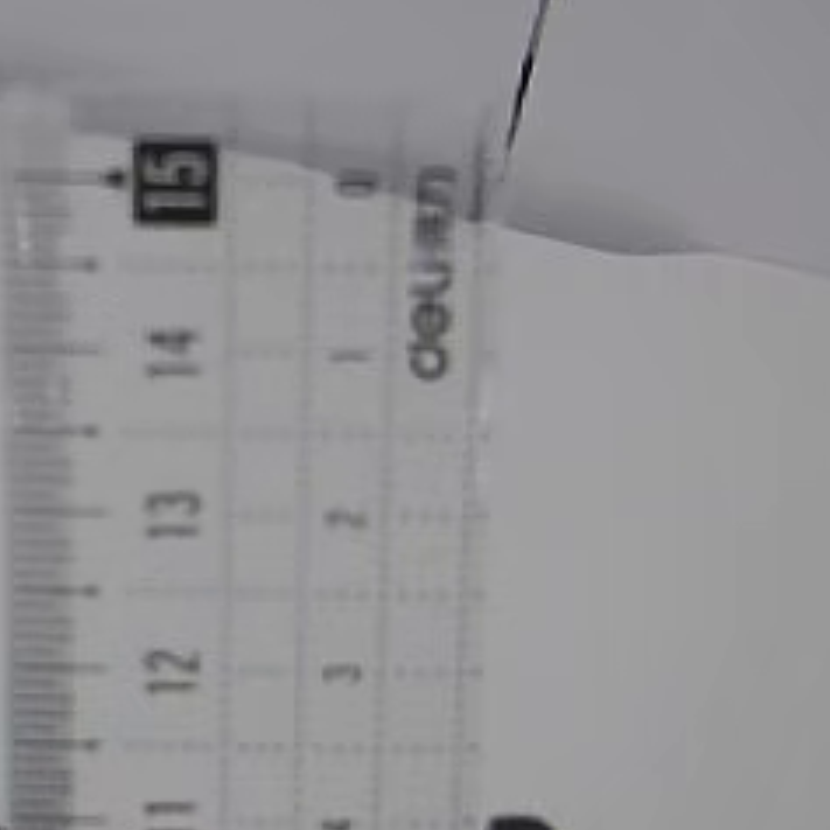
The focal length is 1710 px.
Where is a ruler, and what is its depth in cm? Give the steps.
Pixel: (243, 327)
Opposite edges: (12, 754), (474, 754)
Size in pixels = 474 − 12 = 462 px
Actual size ≈ 3.1 cm
Distance = focal length × actual size / size in pixels = 1710 × 3.1 / 462 = 11.5 cm
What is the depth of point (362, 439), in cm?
10.8
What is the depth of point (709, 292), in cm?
74.7
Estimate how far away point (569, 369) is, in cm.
68.6
